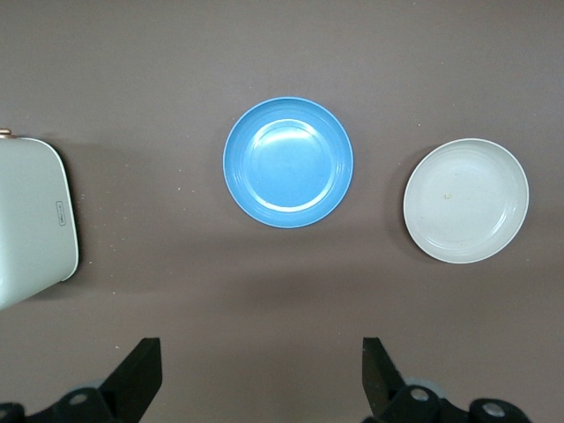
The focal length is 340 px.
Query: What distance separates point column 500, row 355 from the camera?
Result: 60.3cm
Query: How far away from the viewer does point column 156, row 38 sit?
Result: 51.7cm
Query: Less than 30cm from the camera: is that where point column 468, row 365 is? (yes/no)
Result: no
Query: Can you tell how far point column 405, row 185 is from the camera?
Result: 55.4cm
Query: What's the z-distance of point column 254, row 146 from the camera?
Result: 53.4cm
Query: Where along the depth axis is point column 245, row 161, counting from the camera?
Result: 53.6cm
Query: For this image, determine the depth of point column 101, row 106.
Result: 53.2cm
